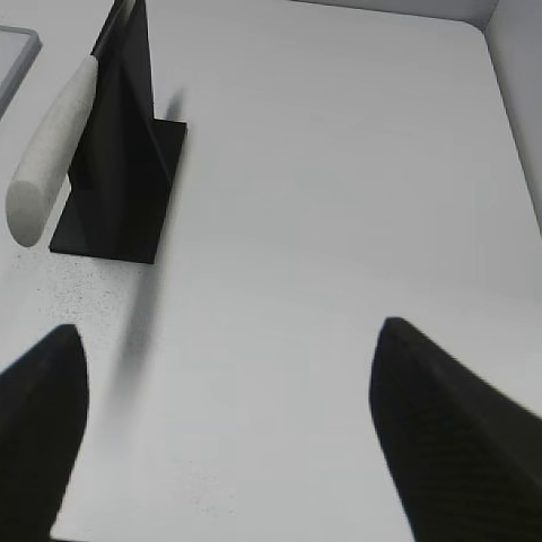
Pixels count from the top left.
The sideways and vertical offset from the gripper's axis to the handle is 0.087 metres left and 0.006 metres up.
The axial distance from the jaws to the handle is 0.173 metres.
